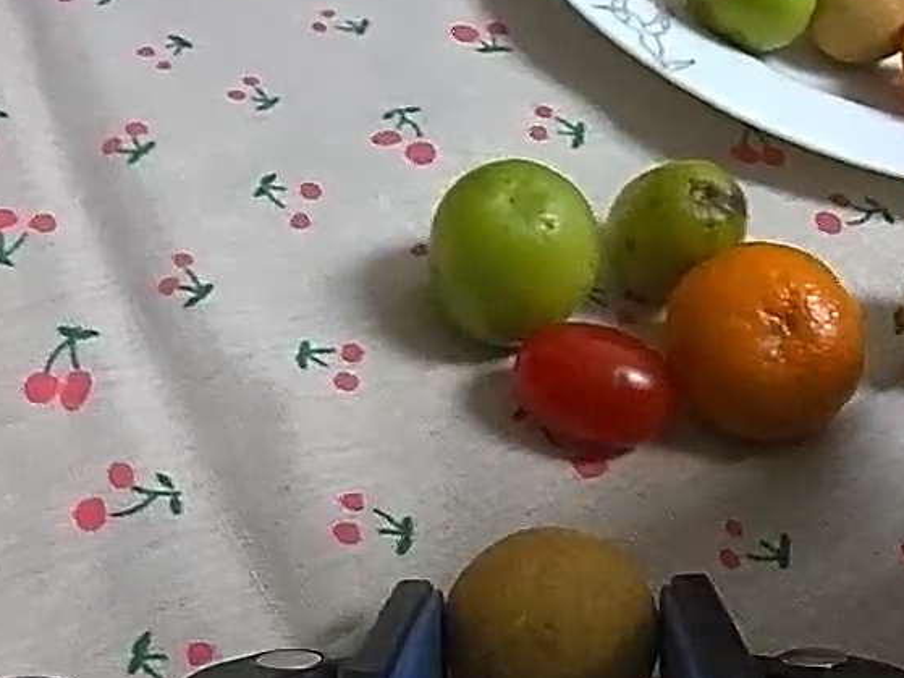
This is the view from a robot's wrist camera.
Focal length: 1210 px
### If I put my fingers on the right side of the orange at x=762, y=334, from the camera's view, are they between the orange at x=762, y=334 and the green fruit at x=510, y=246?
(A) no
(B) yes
A

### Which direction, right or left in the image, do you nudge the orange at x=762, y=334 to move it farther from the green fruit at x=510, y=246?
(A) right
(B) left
A

